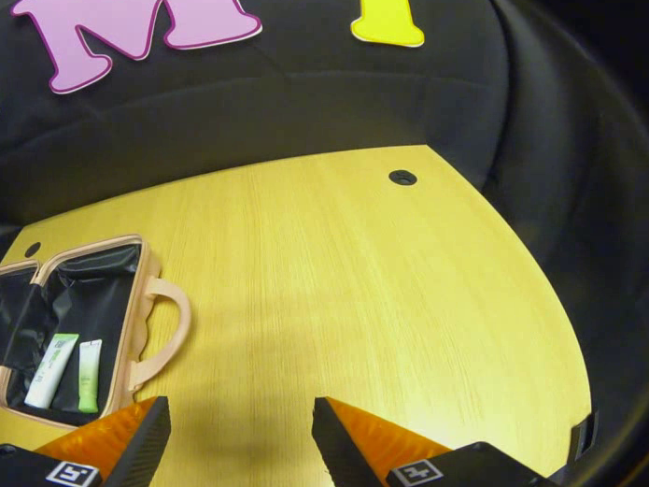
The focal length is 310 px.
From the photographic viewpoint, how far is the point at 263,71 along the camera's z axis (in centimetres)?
43.5

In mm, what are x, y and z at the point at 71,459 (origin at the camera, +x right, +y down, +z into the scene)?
(-77, 83, 46)

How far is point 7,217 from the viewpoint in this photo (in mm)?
418

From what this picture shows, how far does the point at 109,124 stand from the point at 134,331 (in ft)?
1.363

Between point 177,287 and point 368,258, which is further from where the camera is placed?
point 368,258

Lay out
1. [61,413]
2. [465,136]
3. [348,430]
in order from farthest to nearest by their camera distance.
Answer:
[465,136] → [61,413] → [348,430]

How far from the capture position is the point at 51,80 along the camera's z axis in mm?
263

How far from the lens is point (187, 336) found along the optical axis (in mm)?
340

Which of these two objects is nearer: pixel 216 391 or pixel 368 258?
pixel 216 391

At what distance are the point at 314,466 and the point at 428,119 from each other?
75.3cm

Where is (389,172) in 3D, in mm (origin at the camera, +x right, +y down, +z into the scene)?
(148, -172, 625)

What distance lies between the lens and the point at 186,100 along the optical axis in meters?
0.428

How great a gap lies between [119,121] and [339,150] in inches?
18.15

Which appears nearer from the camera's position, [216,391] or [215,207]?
[216,391]

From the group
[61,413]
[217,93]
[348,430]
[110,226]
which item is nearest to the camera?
[348,430]

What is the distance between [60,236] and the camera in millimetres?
490

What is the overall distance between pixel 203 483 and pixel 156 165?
2.053 feet

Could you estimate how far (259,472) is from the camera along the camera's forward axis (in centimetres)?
21.7

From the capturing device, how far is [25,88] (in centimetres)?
23.9

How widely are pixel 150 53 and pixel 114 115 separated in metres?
0.148

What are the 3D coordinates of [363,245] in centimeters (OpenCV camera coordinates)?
(6.2, 0.2, 46.4)

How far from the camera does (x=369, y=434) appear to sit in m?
0.100

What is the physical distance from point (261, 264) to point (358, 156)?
39.9cm
